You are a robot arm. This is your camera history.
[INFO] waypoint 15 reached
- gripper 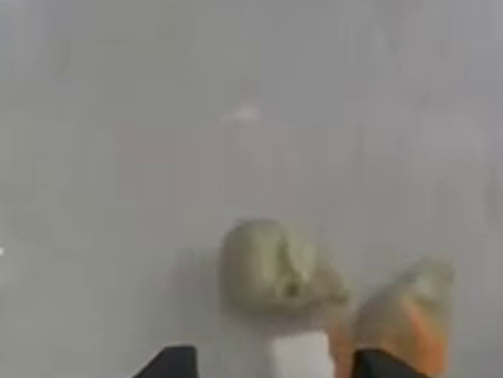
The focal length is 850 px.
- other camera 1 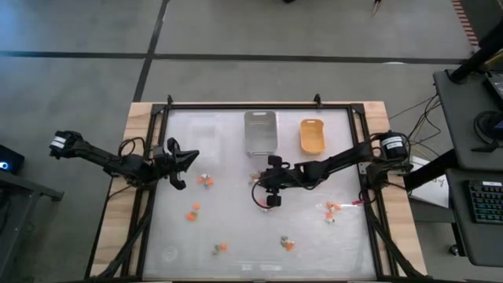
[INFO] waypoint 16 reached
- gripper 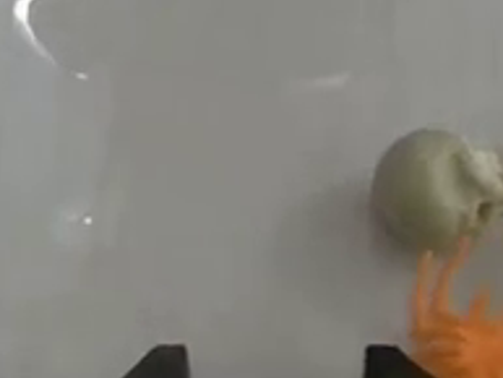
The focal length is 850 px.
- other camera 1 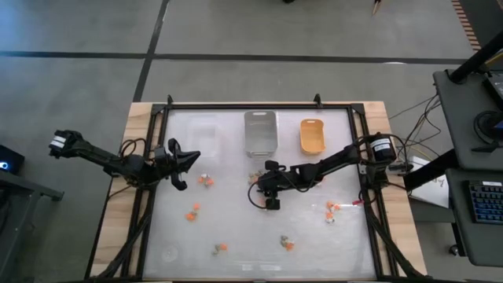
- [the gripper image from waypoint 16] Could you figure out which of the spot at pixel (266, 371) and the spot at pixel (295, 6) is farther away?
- the spot at pixel (295, 6)
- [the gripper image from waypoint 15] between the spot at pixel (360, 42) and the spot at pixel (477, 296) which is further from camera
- the spot at pixel (360, 42)
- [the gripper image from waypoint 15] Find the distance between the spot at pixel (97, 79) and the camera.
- approx. 17.5 cm
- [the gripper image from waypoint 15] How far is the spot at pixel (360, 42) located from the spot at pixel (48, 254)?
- approx. 8.7 cm
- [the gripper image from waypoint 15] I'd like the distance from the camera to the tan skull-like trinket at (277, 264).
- approx. 16.1 cm
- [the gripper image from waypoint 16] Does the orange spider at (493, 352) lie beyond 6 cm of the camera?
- yes
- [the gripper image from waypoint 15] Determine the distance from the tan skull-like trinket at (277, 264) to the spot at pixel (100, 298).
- approx. 3.4 cm
